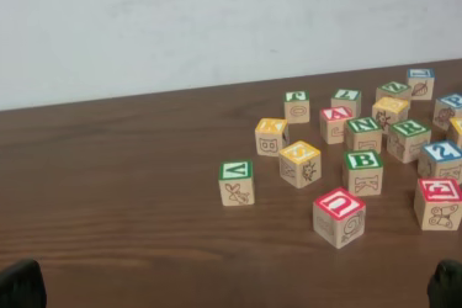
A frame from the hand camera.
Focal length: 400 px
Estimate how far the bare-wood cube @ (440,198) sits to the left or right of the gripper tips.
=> Roughly 15.9 cm right.
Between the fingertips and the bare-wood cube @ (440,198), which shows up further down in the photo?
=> In the photo, the fingertips appear further down.
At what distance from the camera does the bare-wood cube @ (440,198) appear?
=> The bare-wood cube @ (440,198) sits about 30.5 cm away.
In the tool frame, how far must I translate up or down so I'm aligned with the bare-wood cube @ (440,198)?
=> In the end effector's frame, the vertical correction needed to align with the bare-wood cube @ (440,198) is 10.1 cm down.
